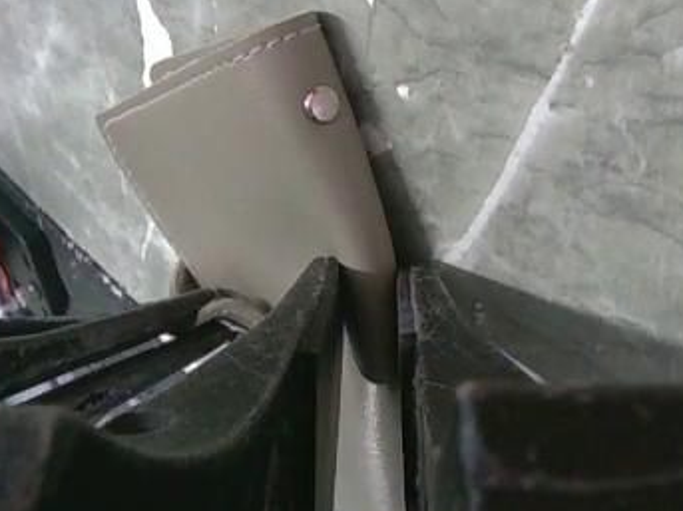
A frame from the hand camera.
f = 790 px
Question: how far pixel (516, 231) from pixel (104, 84)
(in centimetres) Number only.
Answer: 15.4

Question: I'd like the distance from the camera to pixel (309, 299). (in centimetres) Number only.
Answer: 12.1

Question: What's the camera's distance to pixel (512, 74)? (in centimetres) Number only.
Answer: 11.0

Question: What's the camera depth reading for pixel (307, 247)? (in centimetres) Number only.
Answer: 15.3

Question: how far is pixel (307, 247) from pixel (36, 195) in real life
(in centimetres) Number only.
Answer: 24.6

Question: Range to pixel (104, 84)? (in centimetres) Number only.
Answer: 23.4

Question: Estimate the distance between the camera and pixel (600, 213). (in centimetres) Number only.
Answer: 11.0

